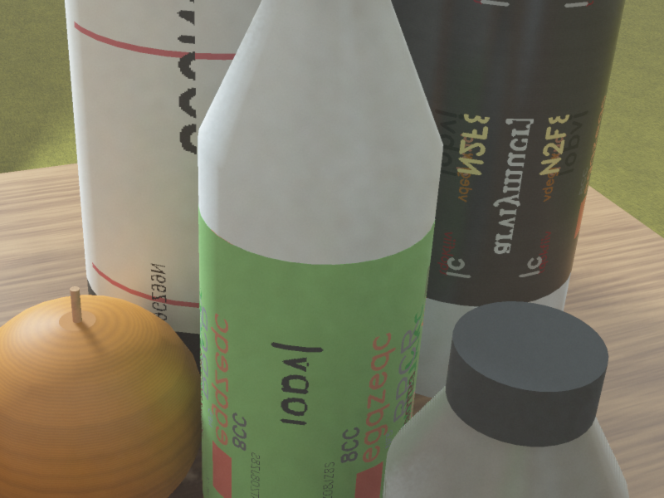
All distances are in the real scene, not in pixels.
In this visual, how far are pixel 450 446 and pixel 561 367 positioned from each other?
0.027 meters

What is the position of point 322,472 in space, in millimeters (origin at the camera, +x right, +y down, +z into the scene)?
(-2, 56, 258)

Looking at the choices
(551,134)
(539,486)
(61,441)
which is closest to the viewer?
(539,486)

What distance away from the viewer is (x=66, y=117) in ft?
7.055

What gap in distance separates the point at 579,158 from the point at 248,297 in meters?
0.137

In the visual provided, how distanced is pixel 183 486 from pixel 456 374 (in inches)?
5.76

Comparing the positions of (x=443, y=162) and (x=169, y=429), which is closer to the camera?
(x=169, y=429)

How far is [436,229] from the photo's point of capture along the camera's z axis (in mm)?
329

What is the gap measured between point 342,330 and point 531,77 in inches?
4.26

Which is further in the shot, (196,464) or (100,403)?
(196,464)

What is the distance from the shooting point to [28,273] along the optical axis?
0.417 m

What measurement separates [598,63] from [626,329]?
134mm

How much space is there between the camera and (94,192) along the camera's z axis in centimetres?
31.1

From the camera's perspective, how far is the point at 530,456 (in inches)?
7.63

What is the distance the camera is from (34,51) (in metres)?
2.483

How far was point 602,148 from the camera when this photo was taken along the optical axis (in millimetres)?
2158

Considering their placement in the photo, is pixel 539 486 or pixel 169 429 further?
pixel 169 429

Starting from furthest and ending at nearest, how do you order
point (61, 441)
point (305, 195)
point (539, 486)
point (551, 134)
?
point (551, 134) → point (61, 441) → point (305, 195) → point (539, 486)

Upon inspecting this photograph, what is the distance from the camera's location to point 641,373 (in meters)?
0.380

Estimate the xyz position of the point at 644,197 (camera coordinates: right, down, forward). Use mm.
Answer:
(598, -98, 1965)

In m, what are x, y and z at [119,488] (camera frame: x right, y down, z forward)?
(-0.056, 0.063, 0.269)

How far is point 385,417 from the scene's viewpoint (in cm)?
25.9

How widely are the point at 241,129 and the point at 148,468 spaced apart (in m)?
0.101
